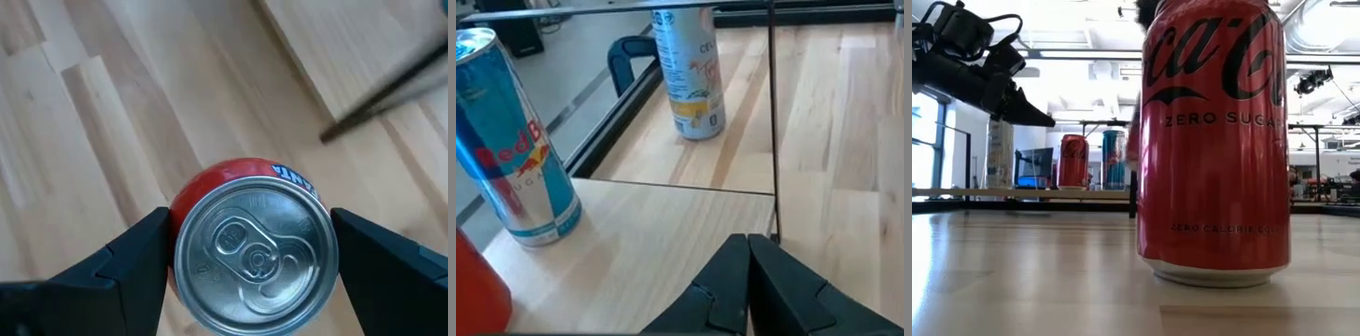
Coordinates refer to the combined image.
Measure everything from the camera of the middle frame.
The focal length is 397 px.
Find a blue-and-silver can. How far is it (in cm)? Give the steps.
Pixel: (490, 138)
Opposite edges: (457, 160), (534, 113)
Apparent size = √((534 - 457)² + (160 - 113)²) = 90 px
Physical size ≈ 5.1 cm
Distance = focal length · physical size / apparent size = 397 · 5.1 / 90 = 22.5 cm
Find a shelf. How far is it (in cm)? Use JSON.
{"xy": [673, 225], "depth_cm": 27.7}
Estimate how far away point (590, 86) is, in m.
2.691
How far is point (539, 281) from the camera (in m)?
0.256
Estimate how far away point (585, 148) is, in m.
0.423
